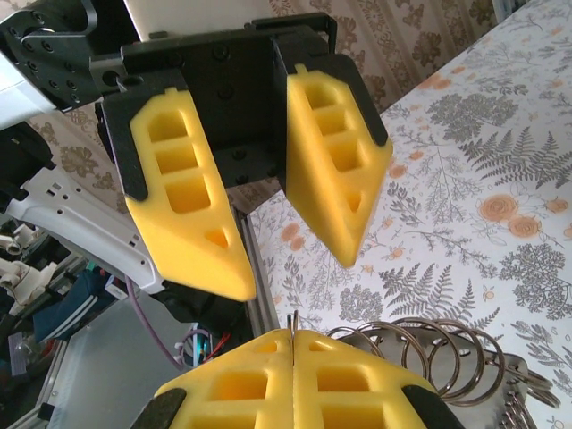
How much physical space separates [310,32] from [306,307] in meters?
0.416

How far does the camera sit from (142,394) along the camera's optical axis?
22.90 inches

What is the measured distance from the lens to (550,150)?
1.391 feet

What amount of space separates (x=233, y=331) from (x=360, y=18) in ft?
2.038

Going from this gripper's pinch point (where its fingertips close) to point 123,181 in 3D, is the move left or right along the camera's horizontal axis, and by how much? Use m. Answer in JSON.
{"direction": "left", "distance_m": 0.045}

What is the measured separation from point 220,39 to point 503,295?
1.187ft

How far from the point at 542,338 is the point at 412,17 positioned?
641 millimetres

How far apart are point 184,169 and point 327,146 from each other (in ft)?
0.142

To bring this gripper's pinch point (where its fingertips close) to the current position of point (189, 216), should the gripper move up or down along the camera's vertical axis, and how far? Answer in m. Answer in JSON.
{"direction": "up", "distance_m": 0.035}

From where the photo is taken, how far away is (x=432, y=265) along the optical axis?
0.418 meters

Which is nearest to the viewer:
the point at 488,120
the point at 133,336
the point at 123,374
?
the point at 488,120

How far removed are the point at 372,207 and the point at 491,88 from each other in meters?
0.584

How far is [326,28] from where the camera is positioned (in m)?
0.144

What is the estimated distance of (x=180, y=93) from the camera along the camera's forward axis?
10.7cm

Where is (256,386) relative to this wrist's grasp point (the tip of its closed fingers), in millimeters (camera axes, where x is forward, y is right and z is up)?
(-21, -8, 0)

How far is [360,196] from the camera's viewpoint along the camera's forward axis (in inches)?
4.04

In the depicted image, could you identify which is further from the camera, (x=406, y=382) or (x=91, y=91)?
(x=91, y=91)

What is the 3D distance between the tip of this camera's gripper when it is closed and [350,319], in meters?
0.365

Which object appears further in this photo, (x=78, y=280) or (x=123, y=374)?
(x=78, y=280)

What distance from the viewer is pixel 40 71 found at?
7.96 inches

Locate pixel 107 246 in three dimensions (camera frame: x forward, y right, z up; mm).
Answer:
(432, -225, -40)

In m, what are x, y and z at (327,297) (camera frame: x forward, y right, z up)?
(0.482, 0.054, -0.114)

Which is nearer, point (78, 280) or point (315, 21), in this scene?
point (315, 21)

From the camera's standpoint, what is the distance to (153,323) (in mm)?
703

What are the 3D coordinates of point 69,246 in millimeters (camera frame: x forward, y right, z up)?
(433, -275, -40)

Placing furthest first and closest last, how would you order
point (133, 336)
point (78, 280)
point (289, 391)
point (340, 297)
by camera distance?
point (78, 280) → point (133, 336) → point (340, 297) → point (289, 391)

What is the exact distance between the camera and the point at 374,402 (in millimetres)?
58
